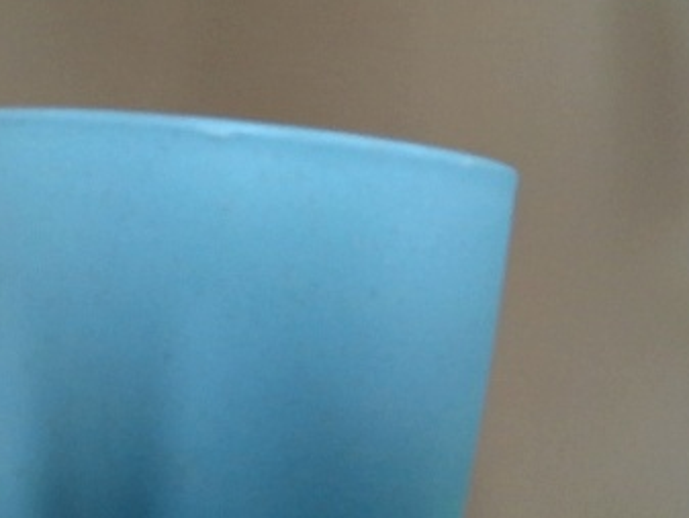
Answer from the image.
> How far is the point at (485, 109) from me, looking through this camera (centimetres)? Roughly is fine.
The point at (485, 109) sits about 54 cm away.
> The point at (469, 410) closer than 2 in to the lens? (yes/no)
No
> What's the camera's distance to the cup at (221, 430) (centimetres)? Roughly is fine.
Roughly 9 cm from the viewpoint.
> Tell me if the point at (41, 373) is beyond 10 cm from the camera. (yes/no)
No
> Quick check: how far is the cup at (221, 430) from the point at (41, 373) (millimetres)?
Estimated: 21 mm.
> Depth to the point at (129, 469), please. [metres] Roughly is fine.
Around 0.09 m.
